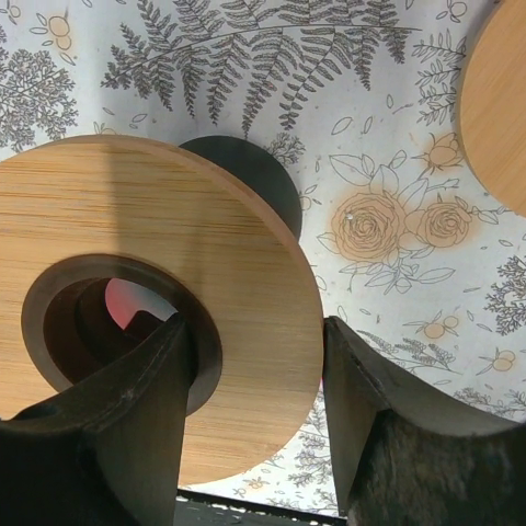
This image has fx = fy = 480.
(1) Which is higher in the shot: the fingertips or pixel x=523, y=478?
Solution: The fingertips are higher in the shot.
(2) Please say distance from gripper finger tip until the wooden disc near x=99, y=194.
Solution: It measures 6 centimetres.
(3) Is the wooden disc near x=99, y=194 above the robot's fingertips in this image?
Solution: Yes.
